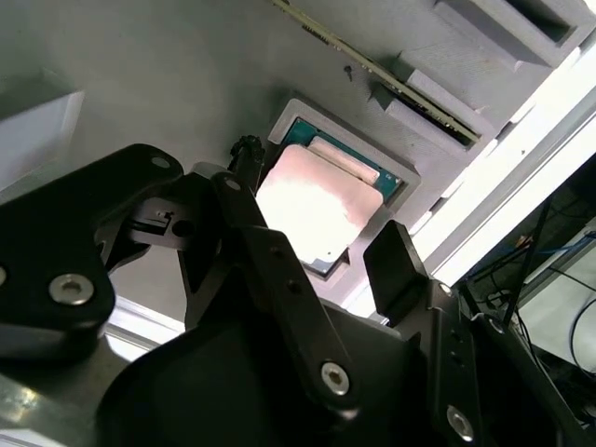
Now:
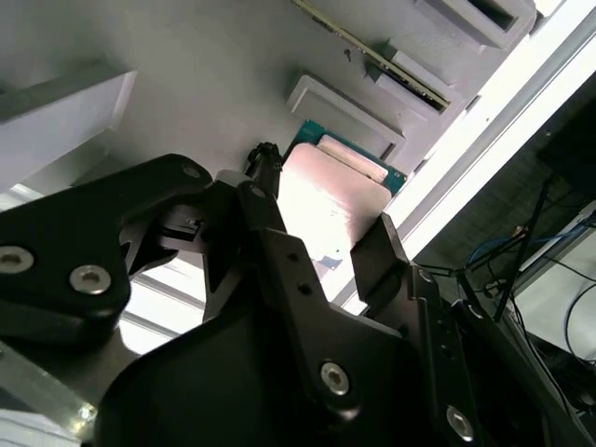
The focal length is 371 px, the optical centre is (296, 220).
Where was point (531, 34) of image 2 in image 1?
[582, 49]
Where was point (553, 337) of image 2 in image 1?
[558, 349]
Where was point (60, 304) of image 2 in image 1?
on the gripper
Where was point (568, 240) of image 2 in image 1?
[574, 252]
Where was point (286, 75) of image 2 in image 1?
[271, 97]
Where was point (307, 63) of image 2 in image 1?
[297, 82]
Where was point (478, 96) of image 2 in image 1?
[511, 123]
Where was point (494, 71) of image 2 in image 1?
[532, 92]
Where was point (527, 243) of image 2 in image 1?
[532, 254]
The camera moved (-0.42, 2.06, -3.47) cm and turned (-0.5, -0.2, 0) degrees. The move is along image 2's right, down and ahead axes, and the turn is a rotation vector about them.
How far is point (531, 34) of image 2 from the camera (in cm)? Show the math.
Same point in image 1: (582, 49)
Lens distortion: small
Without the rotation = (582, 49) rotated by (0.5, 0.2, 0) degrees = (585, 45)
Parallax in x = 585 − 531 = 54 px
Pixels from centre = 585 − 296 = 289 px
Depth = (focal length × move right − pixels from centre × move ahead) / parallax = (371 × (-0.42) − 289 × (-3.47)) / 54 = (-155.82 − (-1002.83)) / 54 = 847.01 / 54 = 15.7 cm
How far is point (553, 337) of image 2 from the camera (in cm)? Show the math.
Same point in image 1: (558, 349)
Lens distortion: small
Without the rotation = (558, 349) rotated by (0.5, 0.2, 0) degrees = (559, 346)
Parallax in y = 346 − 337 = 9 px, too small to triangulate
Depth by eye ≈ 126.1 cm
